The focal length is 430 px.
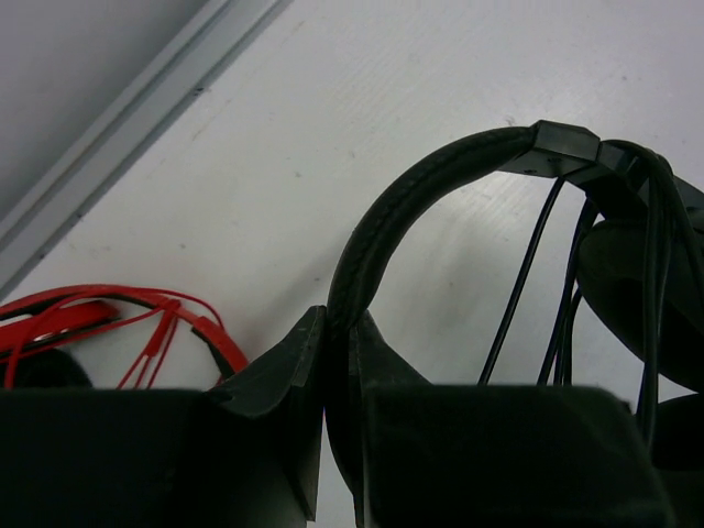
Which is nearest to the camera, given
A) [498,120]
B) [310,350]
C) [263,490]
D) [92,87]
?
[263,490]

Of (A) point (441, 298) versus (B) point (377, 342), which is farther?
(A) point (441, 298)

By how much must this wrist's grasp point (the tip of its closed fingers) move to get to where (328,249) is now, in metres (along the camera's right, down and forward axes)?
(-0.014, -0.032, 0.178)

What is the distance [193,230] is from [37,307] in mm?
113

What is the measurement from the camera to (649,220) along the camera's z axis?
0.14m

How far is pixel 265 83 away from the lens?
1.070 ft

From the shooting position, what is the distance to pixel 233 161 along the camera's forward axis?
0.33m

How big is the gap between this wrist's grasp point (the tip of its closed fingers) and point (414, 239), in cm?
18.5

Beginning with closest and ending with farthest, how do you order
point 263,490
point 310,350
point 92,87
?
point 263,490
point 310,350
point 92,87

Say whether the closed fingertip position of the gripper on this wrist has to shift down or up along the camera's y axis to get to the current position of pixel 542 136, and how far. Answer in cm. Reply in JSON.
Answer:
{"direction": "up", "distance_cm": 5.9}

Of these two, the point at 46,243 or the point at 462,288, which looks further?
the point at 46,243

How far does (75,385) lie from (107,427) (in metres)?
0.36

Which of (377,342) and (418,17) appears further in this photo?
(418,17)

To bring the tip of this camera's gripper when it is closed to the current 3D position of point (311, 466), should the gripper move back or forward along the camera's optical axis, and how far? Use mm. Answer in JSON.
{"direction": "back", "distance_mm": 50}

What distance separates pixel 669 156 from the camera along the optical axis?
1.014 ft

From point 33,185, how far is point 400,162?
315 mm

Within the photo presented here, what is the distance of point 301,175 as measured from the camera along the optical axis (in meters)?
0.33

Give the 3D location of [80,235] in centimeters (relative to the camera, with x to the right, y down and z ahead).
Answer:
(-21.9, -2.7, 34.1)

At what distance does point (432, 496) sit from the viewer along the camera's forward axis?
0.03 meters

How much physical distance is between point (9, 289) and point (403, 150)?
0.35 metres

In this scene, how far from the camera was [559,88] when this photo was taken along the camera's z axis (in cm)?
31.2

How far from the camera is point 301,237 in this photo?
0.33m

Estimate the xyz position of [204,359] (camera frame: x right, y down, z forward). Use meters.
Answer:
(-0.119, 0.070, 0.337)

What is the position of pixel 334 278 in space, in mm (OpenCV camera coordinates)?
(-6, 3, 130)

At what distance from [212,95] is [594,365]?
35.5 centimetres

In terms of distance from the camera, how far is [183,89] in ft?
1.14

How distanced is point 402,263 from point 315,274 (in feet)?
0.22
